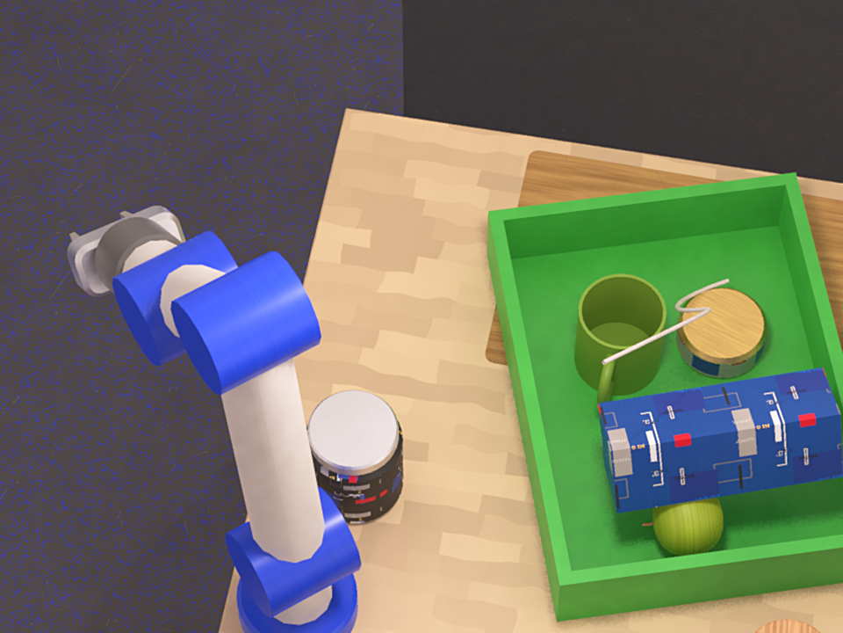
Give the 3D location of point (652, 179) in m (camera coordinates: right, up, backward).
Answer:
(0.230, 0.136, -2.882)

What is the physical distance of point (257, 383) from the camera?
230.2 cm

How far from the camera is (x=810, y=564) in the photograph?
2.61 m

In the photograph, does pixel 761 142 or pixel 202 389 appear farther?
pixel 202 389

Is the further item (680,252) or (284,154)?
(284,154)

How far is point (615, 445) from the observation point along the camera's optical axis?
257.5 centimetres

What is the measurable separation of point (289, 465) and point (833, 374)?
0.57 m

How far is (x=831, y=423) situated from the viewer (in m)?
2.58

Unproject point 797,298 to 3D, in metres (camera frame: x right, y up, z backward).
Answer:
(0.363, 0.017, -2.800)

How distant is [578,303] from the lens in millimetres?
2804

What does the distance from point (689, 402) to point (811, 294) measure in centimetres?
20.0

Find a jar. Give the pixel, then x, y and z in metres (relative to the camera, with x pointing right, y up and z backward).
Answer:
[357,454], at (-0.057, -0.123, -2.603)

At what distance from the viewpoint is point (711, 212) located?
2.81 metres

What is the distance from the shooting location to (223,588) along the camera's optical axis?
3.61m

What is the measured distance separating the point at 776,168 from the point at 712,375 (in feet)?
2.57

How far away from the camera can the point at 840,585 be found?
2.65 metres

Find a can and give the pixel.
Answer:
[723, 333]

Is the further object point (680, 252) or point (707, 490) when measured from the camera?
point (680, 252)

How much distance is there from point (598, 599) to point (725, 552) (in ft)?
0.40
